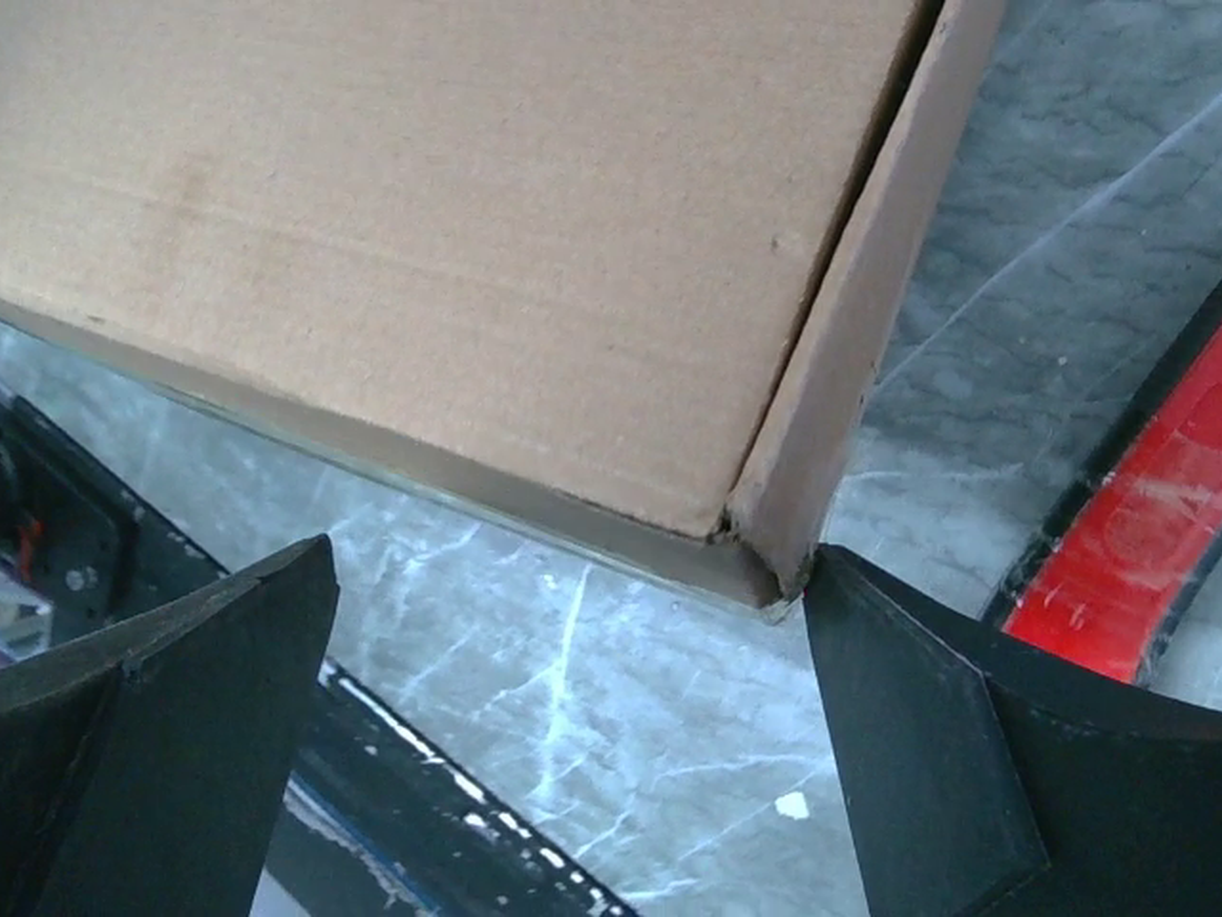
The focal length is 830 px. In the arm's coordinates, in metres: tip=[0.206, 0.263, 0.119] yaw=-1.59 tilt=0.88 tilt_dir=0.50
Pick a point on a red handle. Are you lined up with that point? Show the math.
Red handle: at (1209, 497)
Spot straight below the gripper: (772, 477)
Error right in the image ≈ 0.101 m
Error up in the image ≈ 0.006 m, ignoring height (the point only appears below the landing spot because of the viewpoint)
Image right, in the arm's axes = (cos(yaw), sin(yaw)) = (cos(-1.59), sin(-1.59)) = (-0.019, -1.000)
Image up, in the arm's axes = (-sin(yaw), cos(yaw)) = (1.000, -0.019)
Move = error right × image right + error up × image up = 0.101 × (-0.019, -1.000) + 0.006 × (1.000, -0.019) = (0.004, -0.101) m
New position = tip + move = (0.206, 0.263) + (0.004, -0.101) = (0.210, 0.162) m
Length of the move = √(0.004² + (-0.101)²) = 0.101 m
Lined up (within 0.02 m)? 0.101 ≥ 0.02, so no
